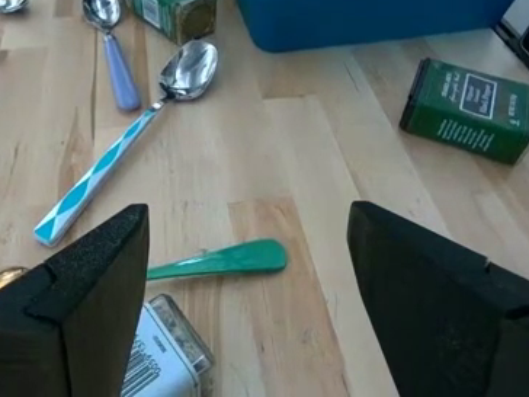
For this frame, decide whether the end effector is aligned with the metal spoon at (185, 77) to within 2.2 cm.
no

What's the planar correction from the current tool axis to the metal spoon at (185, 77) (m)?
0.029 m to the left, 0.025 m down

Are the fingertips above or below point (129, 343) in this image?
above

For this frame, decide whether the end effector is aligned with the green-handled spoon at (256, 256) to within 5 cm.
no

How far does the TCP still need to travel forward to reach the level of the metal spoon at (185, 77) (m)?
around 0.267 m

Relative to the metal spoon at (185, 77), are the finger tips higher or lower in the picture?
lower

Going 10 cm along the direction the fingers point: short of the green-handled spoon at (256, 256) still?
yes

